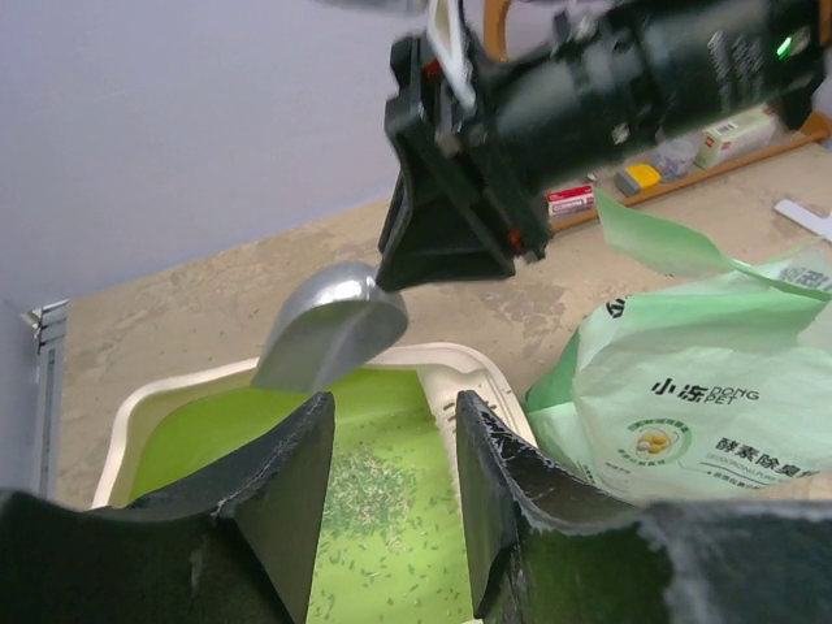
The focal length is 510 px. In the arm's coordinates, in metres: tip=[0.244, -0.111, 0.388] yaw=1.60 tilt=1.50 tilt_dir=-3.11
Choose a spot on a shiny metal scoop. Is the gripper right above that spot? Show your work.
Shiny metal scoop: at (339, 319)
Going straight down, the gripper lands at: (449, 605)
Offset right in the image ~ -0.052 m
Offset up in the image ~ 0.124 m
Image right, in the arm's axes = (cos(yaw), sin(yaw)) = (cos(1.60), sin(1.60)) = (-0.029, 1.000)
Image up, in the arm's axes = (-sin(yaw), cos(yaw)) = (-1.000, -0.029)
Move = offset right * image right + offset up * image up = -0.052 * (-0.029, 1.000) + 0.124 * (-1.000, -0.029) = (-0.122, -0.056) m
New position = tip + move = (0.244, -0.111) + (-0.122, -0.056) = (0.122, -0.167) m
Length of the move = sqrt((-0.122)**2 + (-0.056)**2) = 0.134 m
Lined up (within 0.02 m)? 0.134 >= 0.02, so no
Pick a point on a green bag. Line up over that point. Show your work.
Green bag: at (685, 390)
Going straight down, the gripper lands at: (449, 605)
Offset right in the image ~ 0.156 m
Offset up in the image ~ 0.079 m
Image right, in the arm's axes = (cos(yaw), sin(yaw)) = (cos(1.60), sin(1.60)) = (-0.029, 1.000)
Image up, in the arm's axes = (-sin(yaw), cos(yaw)) = (-1.000, -0.029)
Move = offset right * image right + offset up * image up = 0.156 * (-0.029, 1.000) + 0.079 * (-1.000, -0.029) = (-0.084, 0.154) m
New position = tip + move = (0.244, -0.111) + (-0.084, 0.154) = (0.160, 0.043) m
Length of the move = sqrt((-0.084)**2 + 0.154**2) = 0.175 m
Lined up before moving (within 0.02 m)? 0.175 >= 0.02, so no
